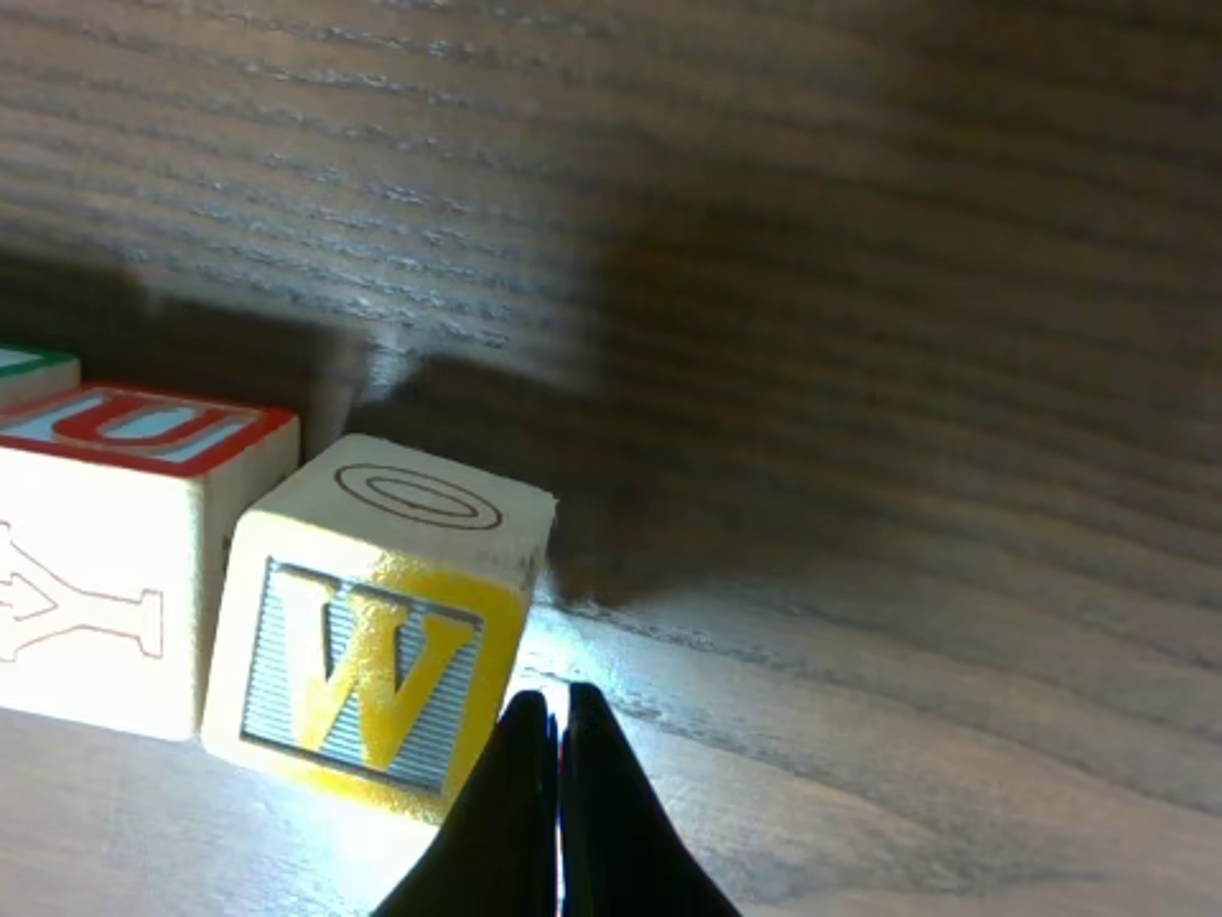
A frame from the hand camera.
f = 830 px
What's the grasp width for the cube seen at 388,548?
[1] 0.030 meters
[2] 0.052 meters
[1]
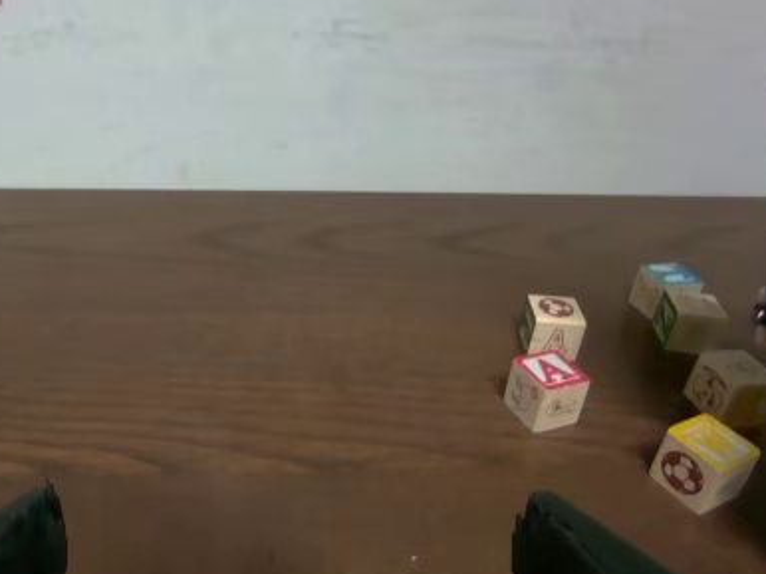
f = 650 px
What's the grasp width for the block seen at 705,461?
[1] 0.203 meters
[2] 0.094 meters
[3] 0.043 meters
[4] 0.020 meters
[3]
